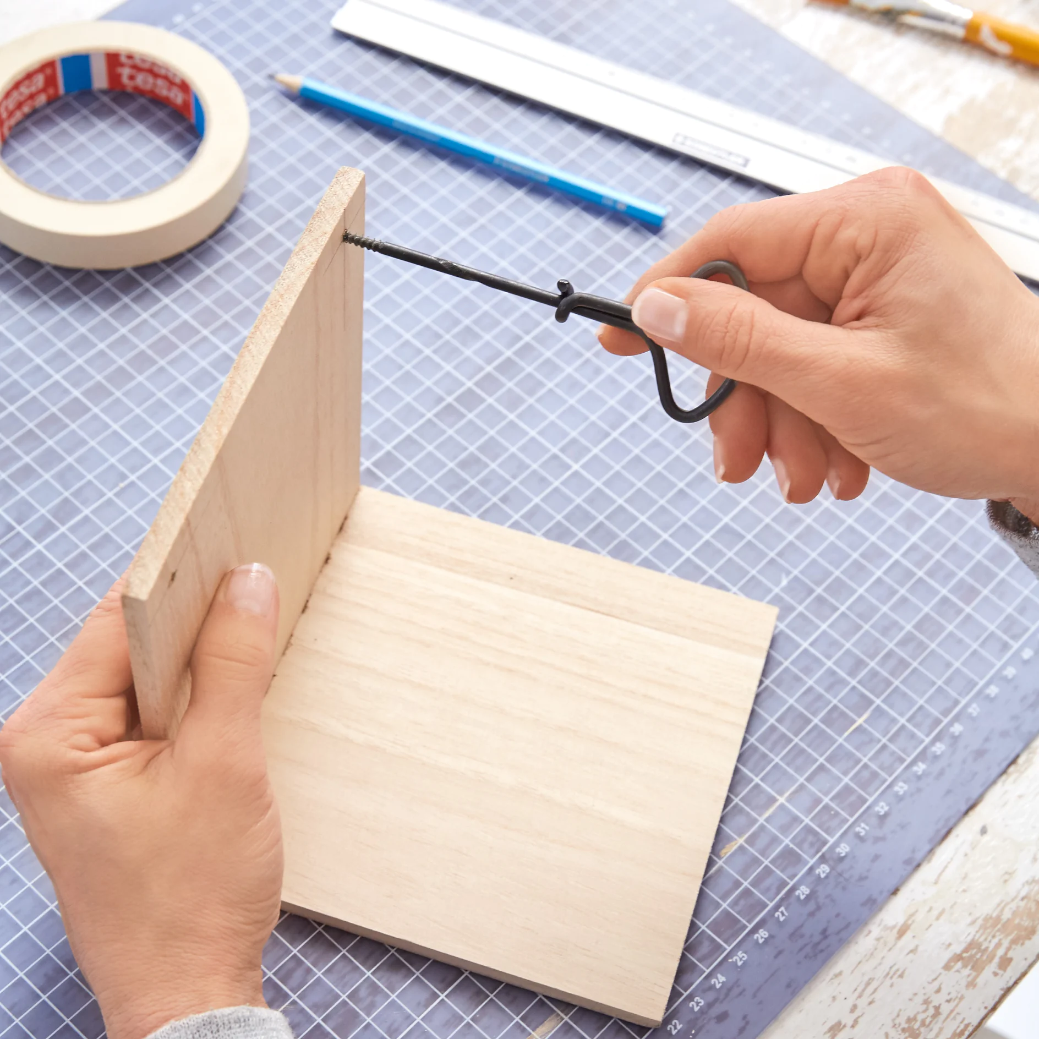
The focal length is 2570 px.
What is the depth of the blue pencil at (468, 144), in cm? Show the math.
Edge pixels: (273, 75), (663, 221)
Physical span parallel to the image plane ~ 15.2 cm
Span in pixels = sqrt((663 - 273)**2 + (221 - 75)**2) = 416 px
Distance = focal length * physical span / span in pixels = 2570 * 15.2 / 416 = 93.9 cm
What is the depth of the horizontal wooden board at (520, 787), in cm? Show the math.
Edge pixels: (273, 679), (722, 811)
Physical span parallel to the image plane ~ 14.6 cm
Span in pixels = sqrt((722 - 273)**2 + (811 - 679)**2) = 468 px
Distance = focal length * physical span / span in pixels = 2570 * 14.6 / 468 = 80.2 cm
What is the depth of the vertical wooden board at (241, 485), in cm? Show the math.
Edge pixels: (354, 169), (145, 734)
Physical span parallel to the image plane ~ 17.0 cm
Span in pixels = sqrt((354 - 145)**2 + (734 - 169)**2) = 602 px
Distance = focal length * physical span / span in pixels = 2570 * 17.0 / 602 = 72.6 cm
